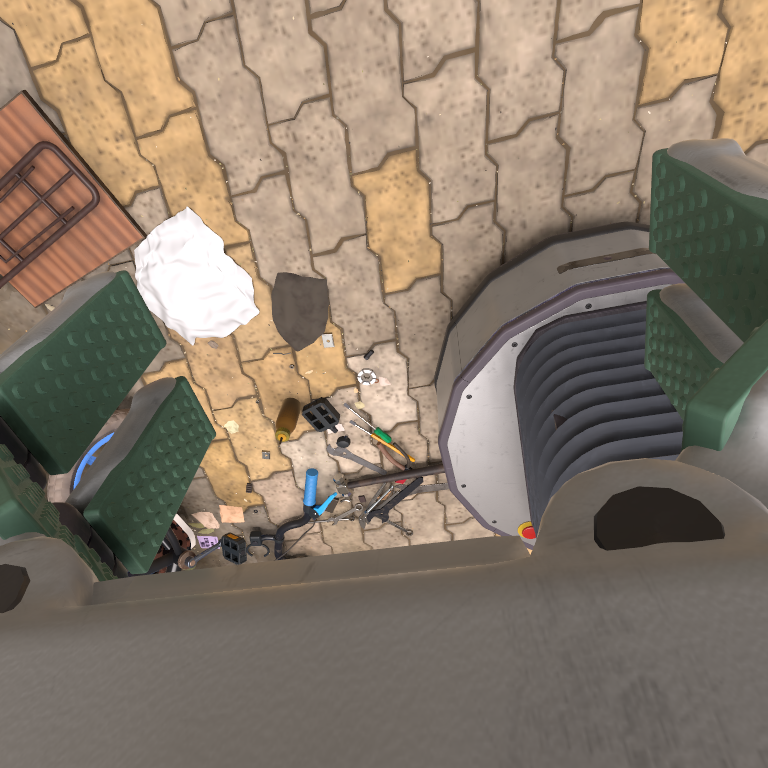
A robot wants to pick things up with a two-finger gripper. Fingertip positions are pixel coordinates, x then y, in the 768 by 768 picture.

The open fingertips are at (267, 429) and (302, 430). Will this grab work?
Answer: Yes

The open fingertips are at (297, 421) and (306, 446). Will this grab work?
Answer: No

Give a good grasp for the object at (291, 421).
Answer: [[272, 424], [296, 431]]

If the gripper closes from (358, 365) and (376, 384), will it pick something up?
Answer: Yes

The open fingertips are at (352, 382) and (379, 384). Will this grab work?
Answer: No

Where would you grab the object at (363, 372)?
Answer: [[353, 372], [381, 376]]

